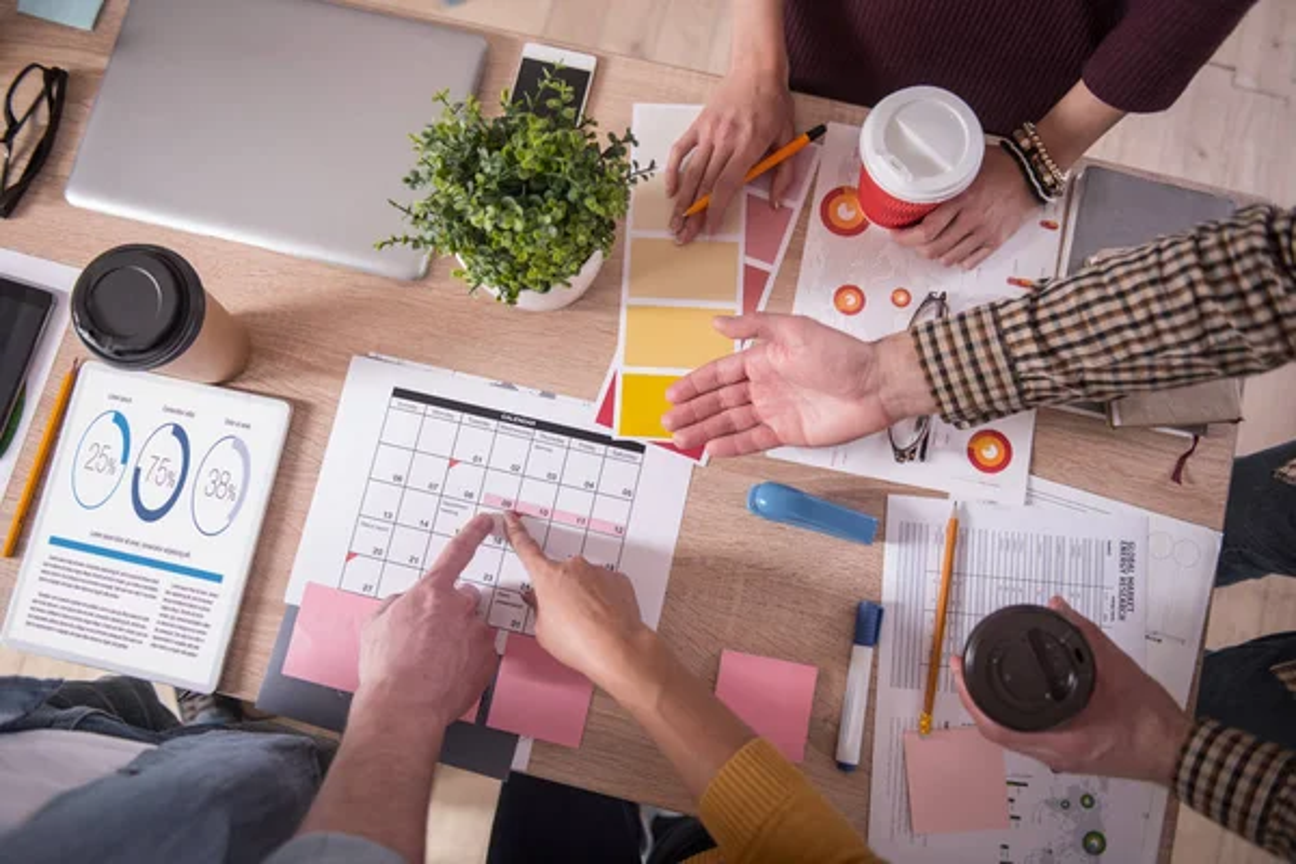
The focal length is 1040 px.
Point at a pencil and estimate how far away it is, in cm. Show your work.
Position in the image: (940, 618)
Endpoints: (923, 733), (957, 502)
Apparent size = sqrt((957 - 923)^2 + (733 - 502)^2) = 233 px
Actual size ≈ 18.2 cm
Depth = focal length * actual size / apparent size = 1040 * 18.2 / 233 = 81.2 cm
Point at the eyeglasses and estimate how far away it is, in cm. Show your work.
Position in the image: (916, 426)
Endpoints: (906, 461), (934, 292)
Apparent size = sqrt((934 - 906)^2 + (461 - 292)^2) = 171 px
Actual size ≈ 13.7 cm
Depth = focal length * actual size / apparent size = 1040 * 13.7 / 171 = 83.3 cm
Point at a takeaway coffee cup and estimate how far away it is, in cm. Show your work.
Position in the image: (156, 316)
Endpoints: (78, 279), (247, 361)
Apparent size = sqrt((247 - 78)^2 + (361 - 279)^2) = 188 px
Actual size ≈ 13.4 cm
Depth = focal length * actual size / apparent size = 1040 * 13.4 / 188 = 74.1 cm
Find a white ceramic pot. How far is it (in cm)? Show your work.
Position in the image: (558, 290)
Endpoints: (491, 294), (597, 275)
Apparent size = sqrt((597 - 491)^2 + (294 - 275)^2) = 108 px
Actual size ≈ 8.5 cm
Depth = focal length * actual size / apparent size = 1040 * 8.5 / 108 = 81.9 cm
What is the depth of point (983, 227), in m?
0.840
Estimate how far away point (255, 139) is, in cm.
84.5
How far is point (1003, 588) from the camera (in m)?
0.815
